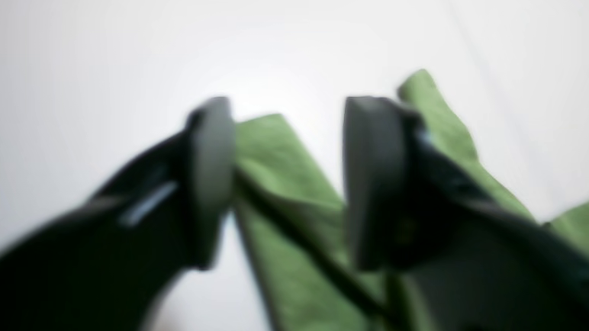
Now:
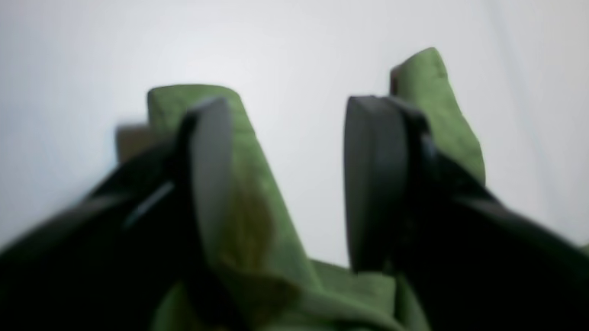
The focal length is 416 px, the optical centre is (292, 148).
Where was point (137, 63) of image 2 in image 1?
[240, 90]
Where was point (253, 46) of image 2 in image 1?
[306, 73]
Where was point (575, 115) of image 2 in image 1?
[556, 99]
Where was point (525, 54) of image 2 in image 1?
[504, 58]
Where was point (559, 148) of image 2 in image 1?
[546, 124]
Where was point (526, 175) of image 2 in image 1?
[521, 145]
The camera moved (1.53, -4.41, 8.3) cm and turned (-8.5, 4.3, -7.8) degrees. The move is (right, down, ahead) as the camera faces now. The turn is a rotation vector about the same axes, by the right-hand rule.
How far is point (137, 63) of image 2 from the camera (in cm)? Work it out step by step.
In image 1: (240, 90)
Lens distortion: small
Corrected for the turn = (240, 90) rotated by (8.5, -4.3, 7.8) degrees = (219, 15)
Shift in x = 219 - 137 = 82 px
Pixels from centre = 219 - 292 = -73 px
Depth = (focal length × move right - pixels from centre × move ahead) / shift = (416 × 1.53 - (-73) × 8.3) / 82 = (636.48 - (-605.9)) / 82 = 1242.38 / 82 = 15.2 cm
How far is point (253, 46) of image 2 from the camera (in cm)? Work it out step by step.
In image 1: (306, 73)
Lens distortion: small
Corrected for the turn = (306, 73) rotated by (8.5, -4.3, 7.8) degrees = (289, 8)
Shift in y = 8 - 46 = -38 px
Pixels from centre = 8 - 148 = -140 px
Depth = (focal length × move down - pixels from centre × move ahead) / shift = (416 × (-4.41) - (-140) × 8.3) / (-38) = (-1834.56 - (-1162)) / (-38) = -672.56 / (-38) = 17.7 cm
